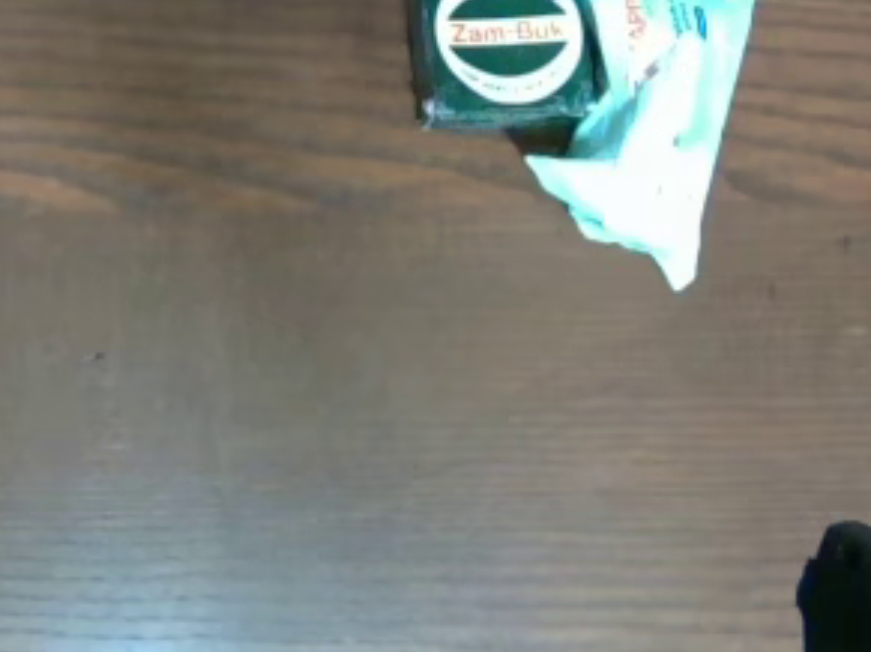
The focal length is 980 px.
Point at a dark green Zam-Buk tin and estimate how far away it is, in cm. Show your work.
Pixel: (501, 40)
Opposite edges: (413, 44), (587, 36)
Apparent span = √((587 − 413)² + (44 − 36)²) = 174 px
True span ≈ 6.5 cm
Depth = focal length × true span / apparent span = 980 × 6.5 / 174 = 36.6 cm
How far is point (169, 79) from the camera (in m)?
0.373
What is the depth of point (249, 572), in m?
0.347
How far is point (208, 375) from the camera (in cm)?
35.7
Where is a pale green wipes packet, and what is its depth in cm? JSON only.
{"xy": [633, 177], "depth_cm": 34.6}
